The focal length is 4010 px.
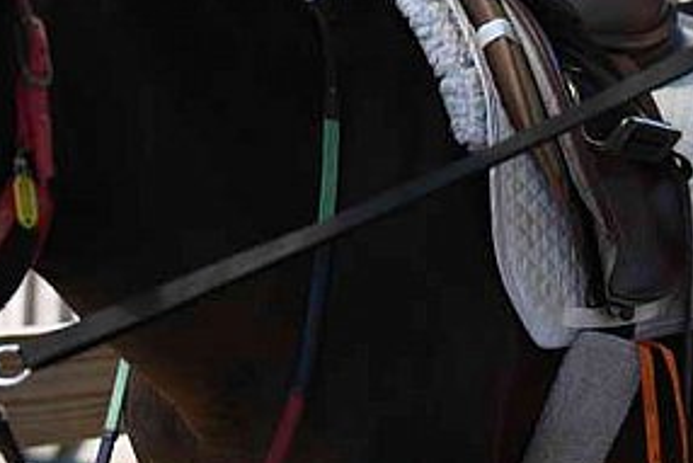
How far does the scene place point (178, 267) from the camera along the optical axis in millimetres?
5431

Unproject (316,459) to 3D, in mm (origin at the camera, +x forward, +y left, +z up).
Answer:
(5621, 42, -319)

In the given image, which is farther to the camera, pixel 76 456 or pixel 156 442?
pixel 76 456

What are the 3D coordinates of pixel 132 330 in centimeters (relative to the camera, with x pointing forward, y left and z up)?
(535, 29, -13)

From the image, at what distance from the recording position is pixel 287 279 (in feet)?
18.4

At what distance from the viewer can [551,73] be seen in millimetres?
6445

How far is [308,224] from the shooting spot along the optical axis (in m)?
5.67

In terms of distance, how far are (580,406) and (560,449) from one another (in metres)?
0.08

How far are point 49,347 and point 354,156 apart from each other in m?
0.86

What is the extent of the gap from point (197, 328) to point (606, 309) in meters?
1.09

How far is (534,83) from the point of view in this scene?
20.7ft

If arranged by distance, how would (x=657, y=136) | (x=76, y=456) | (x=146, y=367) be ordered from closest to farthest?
(x=146, y=367) → (x=657, y=136) → (x=76, y=456)

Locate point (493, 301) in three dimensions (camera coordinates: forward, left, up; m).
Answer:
(5.98, -0.22, -0.10)

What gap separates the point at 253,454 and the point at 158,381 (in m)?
0.17

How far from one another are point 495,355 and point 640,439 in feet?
2.40

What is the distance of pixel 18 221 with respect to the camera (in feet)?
15.9

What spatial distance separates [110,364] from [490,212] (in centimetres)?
246

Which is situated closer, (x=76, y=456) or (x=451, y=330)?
(x=451, y=330)

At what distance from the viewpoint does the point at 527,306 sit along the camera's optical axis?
19.9ft

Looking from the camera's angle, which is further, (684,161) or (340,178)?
(684,161)

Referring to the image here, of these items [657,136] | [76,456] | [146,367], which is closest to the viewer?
[146,367]

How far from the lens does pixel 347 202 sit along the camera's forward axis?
5.74m

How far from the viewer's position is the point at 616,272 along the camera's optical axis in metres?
6.36
